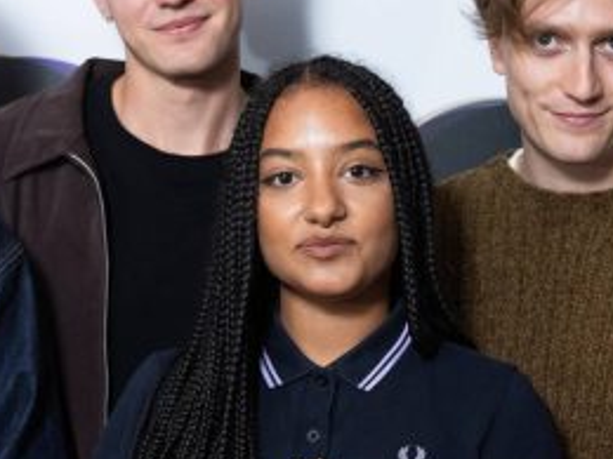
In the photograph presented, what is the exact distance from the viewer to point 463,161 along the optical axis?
285 cm

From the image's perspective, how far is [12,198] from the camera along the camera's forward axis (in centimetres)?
226

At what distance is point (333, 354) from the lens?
177cm

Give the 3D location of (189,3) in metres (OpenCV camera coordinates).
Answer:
(-0.16, -0.32, 2.26)

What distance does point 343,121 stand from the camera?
5.72 feet

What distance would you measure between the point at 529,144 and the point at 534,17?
0.17 metres

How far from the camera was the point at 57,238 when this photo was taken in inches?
87.0

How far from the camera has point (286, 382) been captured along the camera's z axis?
1.75 m

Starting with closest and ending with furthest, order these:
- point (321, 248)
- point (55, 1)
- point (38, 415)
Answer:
point (321, 248)
point (38, 415)
point (55, 1)

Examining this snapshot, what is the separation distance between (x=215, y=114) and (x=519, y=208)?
490 mm

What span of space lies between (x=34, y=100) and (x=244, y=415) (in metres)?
0.83

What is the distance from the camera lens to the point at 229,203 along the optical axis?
5.90ft

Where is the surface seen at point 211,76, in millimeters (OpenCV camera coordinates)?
(-137, -219, 2299)

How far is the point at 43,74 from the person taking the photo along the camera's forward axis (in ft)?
8.76

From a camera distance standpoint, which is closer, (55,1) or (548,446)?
(548,446)

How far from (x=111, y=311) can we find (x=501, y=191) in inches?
22.1

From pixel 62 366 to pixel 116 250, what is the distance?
182mm

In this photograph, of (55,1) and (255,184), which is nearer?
(255,184)

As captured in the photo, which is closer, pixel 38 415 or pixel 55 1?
pixel 38 415

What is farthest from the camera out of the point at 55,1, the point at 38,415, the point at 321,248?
the point at 55,1

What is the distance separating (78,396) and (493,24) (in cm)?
75

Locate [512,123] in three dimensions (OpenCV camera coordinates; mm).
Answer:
(371, -190, 2883)

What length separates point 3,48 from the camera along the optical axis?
2.65 m
